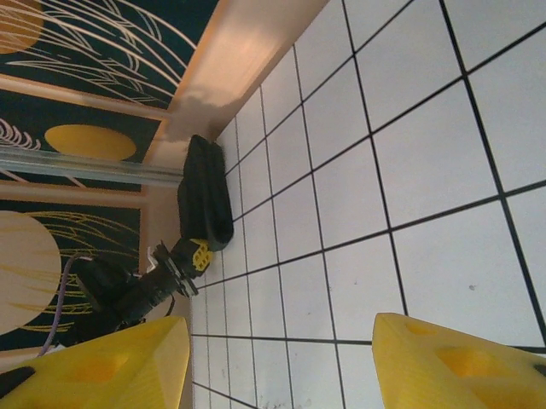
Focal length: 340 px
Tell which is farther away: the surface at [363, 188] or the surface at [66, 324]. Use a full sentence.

Between the surface at [66, 324] and the surface at [363, 188], the one that lies farther from the camera is the surface at [66, 324].

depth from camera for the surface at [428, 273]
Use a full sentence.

The surface at [428, 273] appears at a camera distance of 274 millimeters.

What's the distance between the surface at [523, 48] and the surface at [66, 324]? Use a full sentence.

The distance of the surface at [523, 48] from the surface at [66, 324] is about 859 millimeters.

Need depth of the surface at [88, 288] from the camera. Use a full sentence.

Seen from the camera, the surface at [88, 288] lies at a depth of 529 millimeters.

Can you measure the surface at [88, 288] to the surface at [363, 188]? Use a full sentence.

The real-world distance between the surface at [88, 288] and the surface at [363, 188] is approximately 451 millimeters.

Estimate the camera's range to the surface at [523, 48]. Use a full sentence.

The surface at [523, 48] appears at a camera distance of 226 millimeters.

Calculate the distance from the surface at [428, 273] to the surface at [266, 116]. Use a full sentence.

Measured point to point, the surface at [428, 273] and the surface at [266, 116] are 356 millimeters apart.

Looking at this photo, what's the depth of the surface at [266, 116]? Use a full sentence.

The scene depth at the surface at [266, 116] is 535 millimeters.

